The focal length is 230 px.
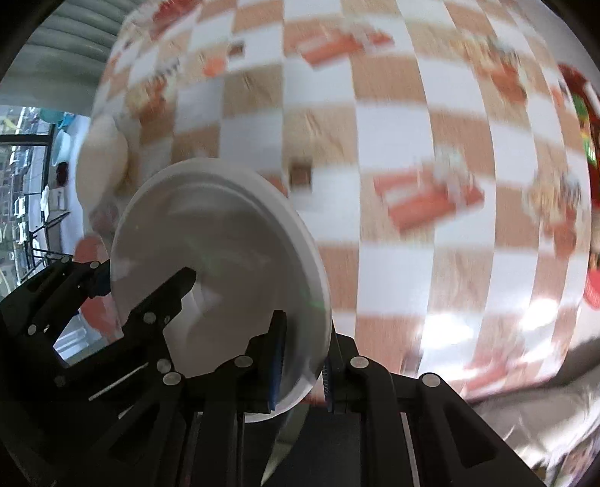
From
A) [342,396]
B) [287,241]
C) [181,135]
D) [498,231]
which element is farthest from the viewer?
[181,135]

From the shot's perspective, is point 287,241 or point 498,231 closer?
point 287,241

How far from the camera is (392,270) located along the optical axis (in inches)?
7.52

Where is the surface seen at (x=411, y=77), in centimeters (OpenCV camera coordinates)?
(10.3, -15.8, 16.0)

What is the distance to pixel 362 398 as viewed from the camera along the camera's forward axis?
0.061 meters

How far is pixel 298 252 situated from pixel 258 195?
0.093 ft

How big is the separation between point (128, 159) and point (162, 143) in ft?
0.236

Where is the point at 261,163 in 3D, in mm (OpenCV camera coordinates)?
(-35, -73, 204)

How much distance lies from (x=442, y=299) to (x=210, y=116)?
0.964ft

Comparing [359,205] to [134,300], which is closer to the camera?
[134,300]

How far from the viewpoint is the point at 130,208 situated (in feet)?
0.343

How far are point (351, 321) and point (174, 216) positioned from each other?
0.563ft

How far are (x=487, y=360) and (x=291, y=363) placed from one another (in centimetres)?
23.5

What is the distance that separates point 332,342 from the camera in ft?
0.294

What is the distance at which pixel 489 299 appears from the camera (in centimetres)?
16.9

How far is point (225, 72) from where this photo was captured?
0.199m

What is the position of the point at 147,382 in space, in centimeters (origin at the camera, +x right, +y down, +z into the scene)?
(-6.4, 5.7, 6.9)

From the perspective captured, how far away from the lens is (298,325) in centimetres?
10.1

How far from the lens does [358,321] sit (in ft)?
0.667

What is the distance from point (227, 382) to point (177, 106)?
11.33 inches

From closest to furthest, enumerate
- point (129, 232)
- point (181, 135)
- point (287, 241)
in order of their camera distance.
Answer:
point (287, 241) → point (129, 232) → point (181, 135)

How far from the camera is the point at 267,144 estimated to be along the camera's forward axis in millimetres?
201

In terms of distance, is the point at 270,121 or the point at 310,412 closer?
the point at 270,121
